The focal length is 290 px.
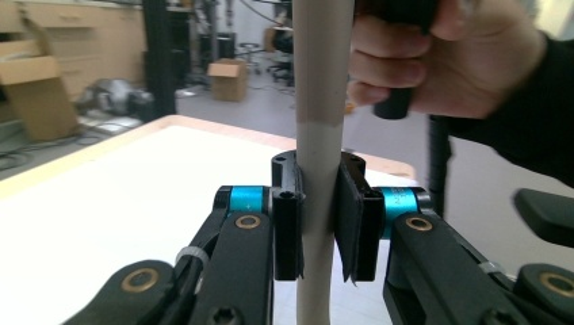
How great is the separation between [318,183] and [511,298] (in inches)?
2.01

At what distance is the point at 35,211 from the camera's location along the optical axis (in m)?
0.355

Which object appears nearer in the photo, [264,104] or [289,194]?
[289,194]

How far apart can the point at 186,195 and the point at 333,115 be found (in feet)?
1.204

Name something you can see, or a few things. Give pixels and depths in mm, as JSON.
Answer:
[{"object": "handle", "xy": [318, 81], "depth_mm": 75}]

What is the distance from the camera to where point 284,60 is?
3973mm

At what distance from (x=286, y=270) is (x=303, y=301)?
0.043 m

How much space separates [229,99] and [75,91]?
1281mm

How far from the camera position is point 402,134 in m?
2.455

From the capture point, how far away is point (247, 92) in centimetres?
329.3

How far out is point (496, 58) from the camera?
17.0 cm

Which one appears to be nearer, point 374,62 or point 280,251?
point 280,251

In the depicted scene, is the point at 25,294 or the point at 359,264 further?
the point at 25,294

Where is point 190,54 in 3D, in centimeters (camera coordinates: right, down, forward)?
(-112.8, -125.4, 340.8)

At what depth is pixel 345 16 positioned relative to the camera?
0.228ft

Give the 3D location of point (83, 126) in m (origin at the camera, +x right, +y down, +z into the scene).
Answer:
(-1.446, -0.255, 2.068)

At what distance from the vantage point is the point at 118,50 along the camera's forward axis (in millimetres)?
2720

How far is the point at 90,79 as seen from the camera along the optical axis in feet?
8.250
